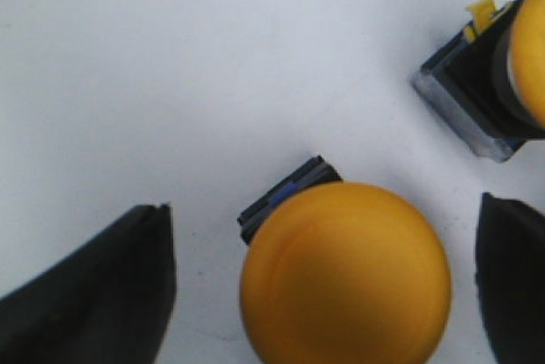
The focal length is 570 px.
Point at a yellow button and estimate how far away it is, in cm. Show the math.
Location: (346, 292)
Edges: (256, 350), (424, 218)
Size in pixels = √((424 - 256)² + (350 - 218)²) = 214 px
Actual size ≈ 3.8 cm
Distance = focal length × actual size / size in pixels = 570 × 3.8 / 214 = 10.1 cm
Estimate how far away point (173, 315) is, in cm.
16.9
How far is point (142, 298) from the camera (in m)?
0.101
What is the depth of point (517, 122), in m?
0.146
